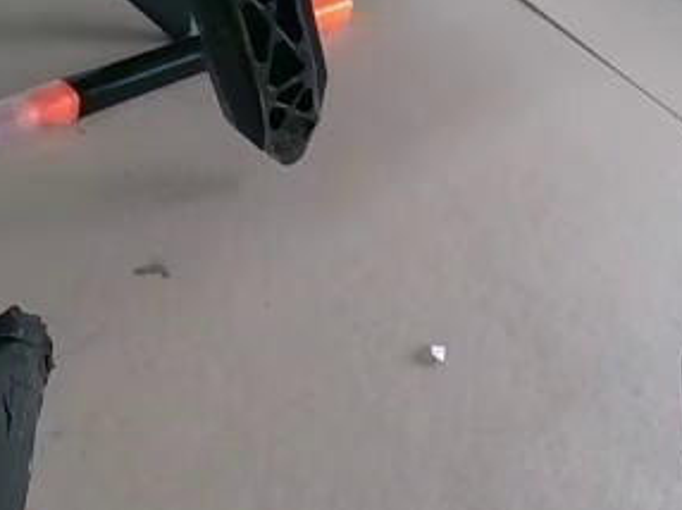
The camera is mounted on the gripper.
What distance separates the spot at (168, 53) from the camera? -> ~0.266 m
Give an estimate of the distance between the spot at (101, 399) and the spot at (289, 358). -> ~0.045 m
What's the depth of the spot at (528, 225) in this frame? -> ~0.272 m
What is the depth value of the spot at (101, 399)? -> ~0.196 m
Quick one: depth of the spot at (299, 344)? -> ~0.221 m
